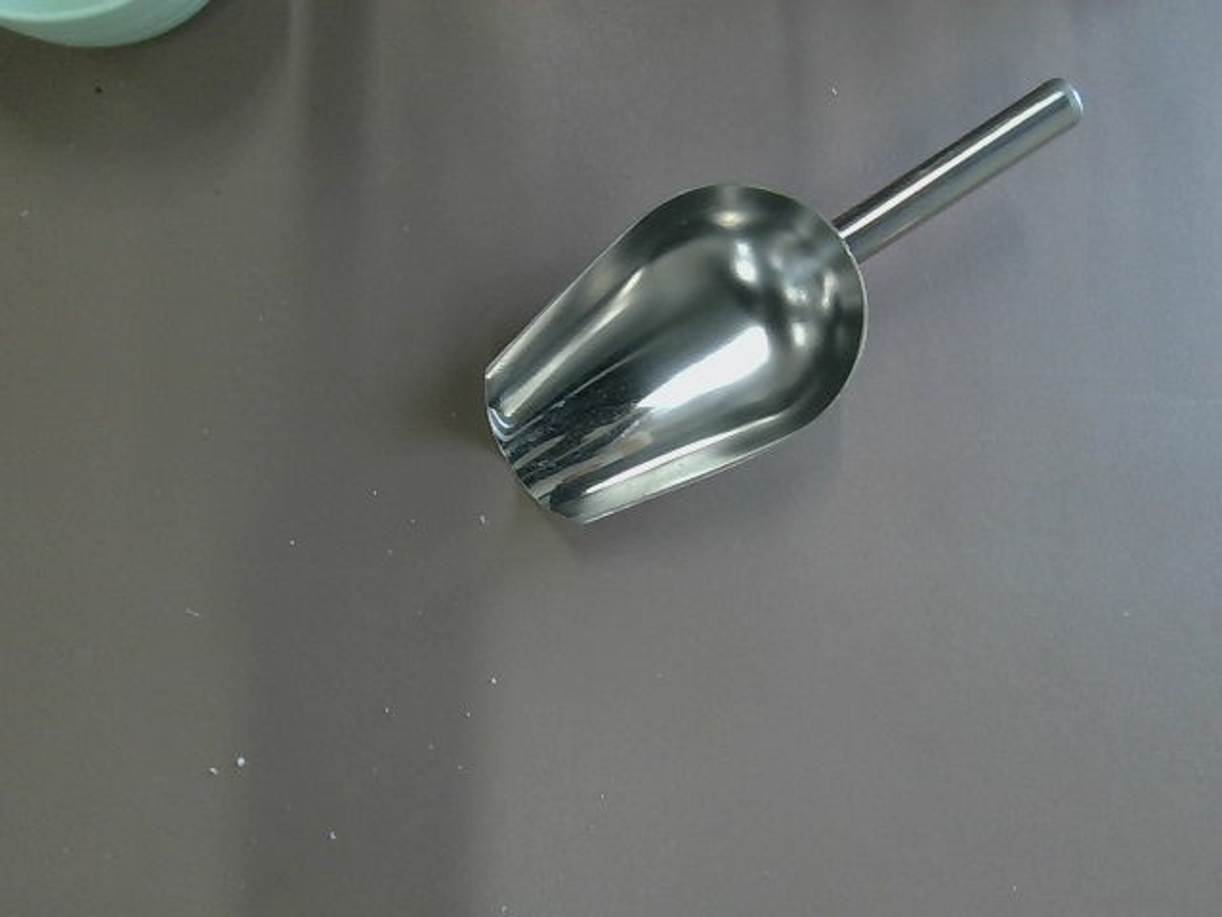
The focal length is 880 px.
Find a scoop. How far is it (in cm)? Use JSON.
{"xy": [711, 333], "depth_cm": 32.4}
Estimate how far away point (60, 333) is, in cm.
35.0
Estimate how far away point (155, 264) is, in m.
0.35
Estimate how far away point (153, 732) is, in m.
0.34
